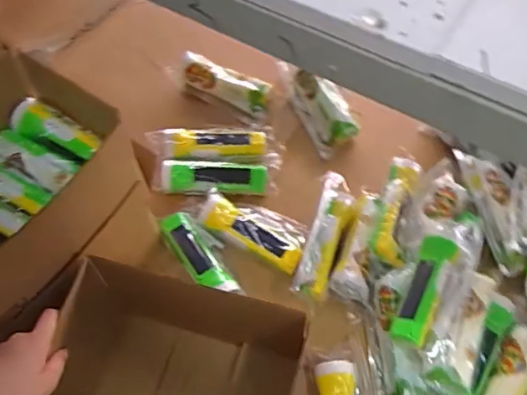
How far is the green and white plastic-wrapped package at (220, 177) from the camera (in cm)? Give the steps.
Edges: (159, 176), (268, 178)
Physical span: about 17.7 cm
Span in pixels = sqrt((268 - 159)^2 + (178 - 176)^2) = 109 px
Focal length: about 540 px
Depth = focal length * physical span / span in pixels = 540 * 17.7 / 109 = 87.7 cm
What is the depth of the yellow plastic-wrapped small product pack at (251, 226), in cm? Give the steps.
Edges: (204, 200), (302, 253)
Physical span: about 16.8 cm
Span in pixels = sqrt((302 - 204)^2 + (253 - 200)^2) = 111 px
Depth = focal length * physical span / span in pixels = 540 * 16.8 / 111 = 81.7 cm
